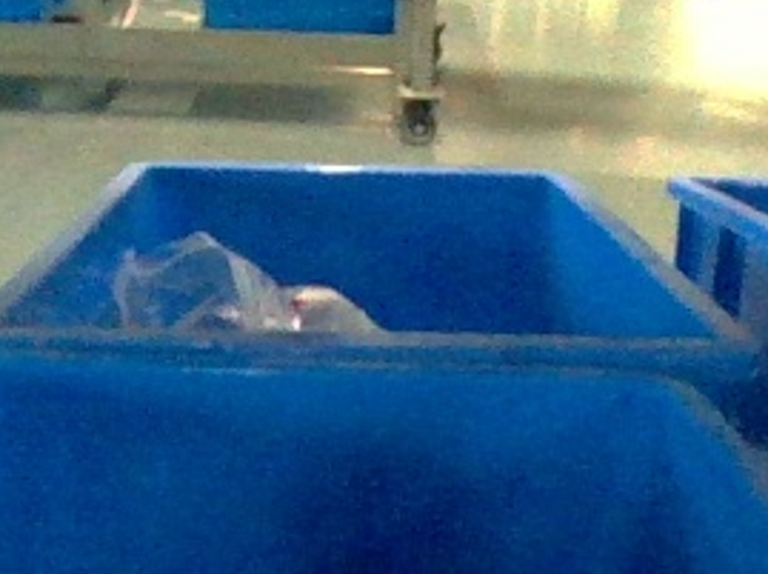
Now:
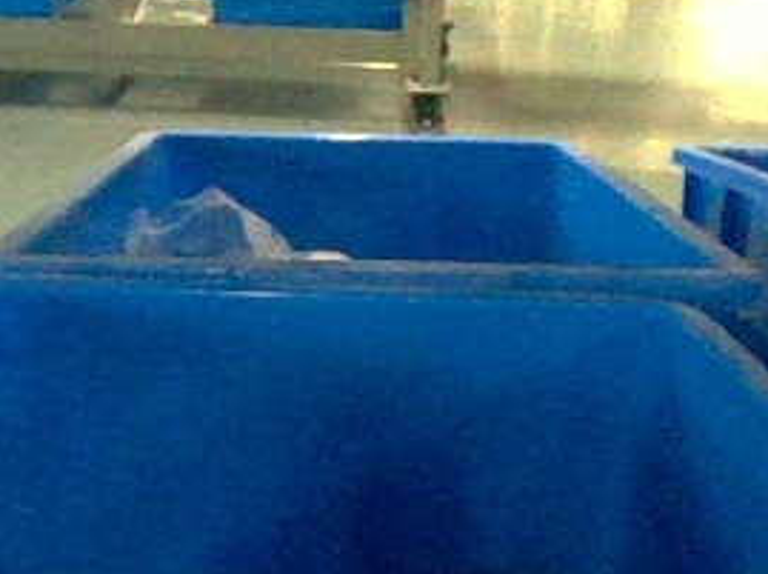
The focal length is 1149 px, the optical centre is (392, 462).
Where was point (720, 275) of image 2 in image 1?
[717, 346]
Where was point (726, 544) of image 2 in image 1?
out of view
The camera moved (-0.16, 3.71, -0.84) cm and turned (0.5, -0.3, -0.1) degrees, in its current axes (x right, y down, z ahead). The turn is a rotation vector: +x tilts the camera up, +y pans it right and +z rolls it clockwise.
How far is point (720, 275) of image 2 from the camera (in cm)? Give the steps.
In image 1: (717, 346)
Lens distortion: small
Corrected for the turn = (717, 346) rotated by (-0.5, 0.3, 0.1) degrees = (723, 357)
Disparity in y = 357 - 275 = 82 px
Pixels from centre = 357 - 462 = -105 px
Depth = (focal length * move down - pixels from centre * move ahead) / disparity = (1149 * 3.71 - (-105) * (-0.84)) / 82 = (4262.79 - 88.2) / 82 = 4174.59 / 82 = 50.9 cm
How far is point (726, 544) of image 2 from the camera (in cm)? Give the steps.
In image 1: out of view, so can't triangulate
Depth by eye ≈ 39.3 cm
